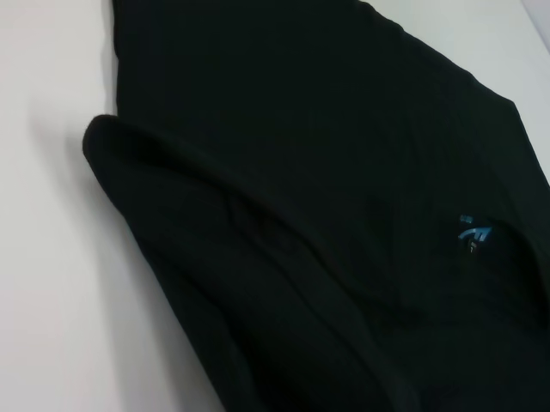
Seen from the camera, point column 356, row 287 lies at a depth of 11.3 inches.
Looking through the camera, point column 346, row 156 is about 13.9 inches away.
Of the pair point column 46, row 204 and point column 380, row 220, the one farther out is point column 380, row 220.
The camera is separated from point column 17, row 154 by 8.0 inches.
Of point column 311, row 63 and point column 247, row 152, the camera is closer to point column 247, row 152.
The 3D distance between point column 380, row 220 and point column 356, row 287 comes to 2.7 inches.
